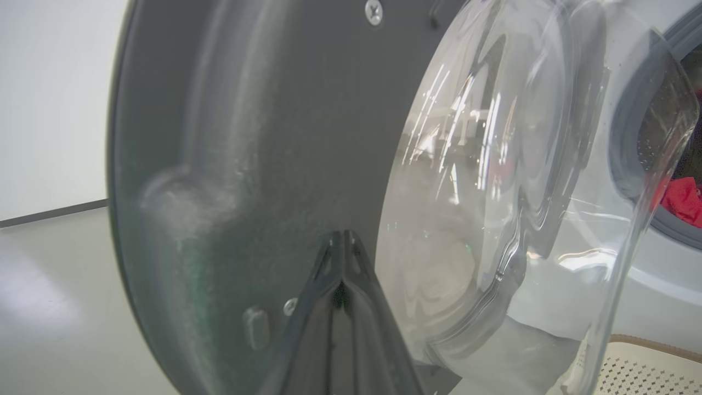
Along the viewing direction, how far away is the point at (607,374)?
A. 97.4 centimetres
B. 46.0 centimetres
B

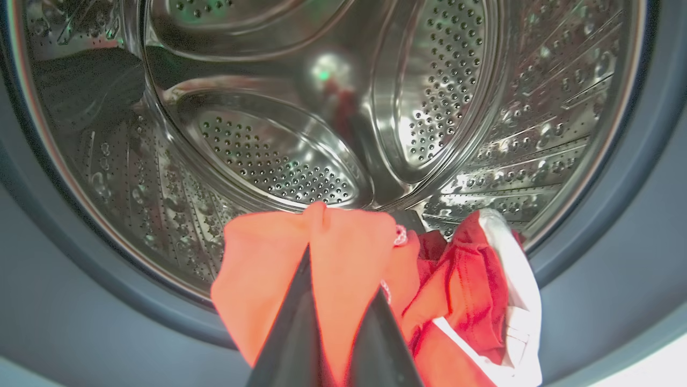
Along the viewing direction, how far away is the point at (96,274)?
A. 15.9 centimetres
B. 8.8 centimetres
A

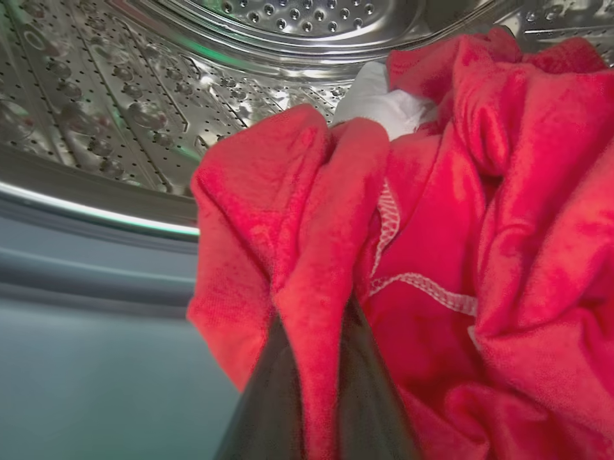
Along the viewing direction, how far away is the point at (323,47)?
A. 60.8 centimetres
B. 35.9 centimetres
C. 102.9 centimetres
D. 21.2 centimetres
B

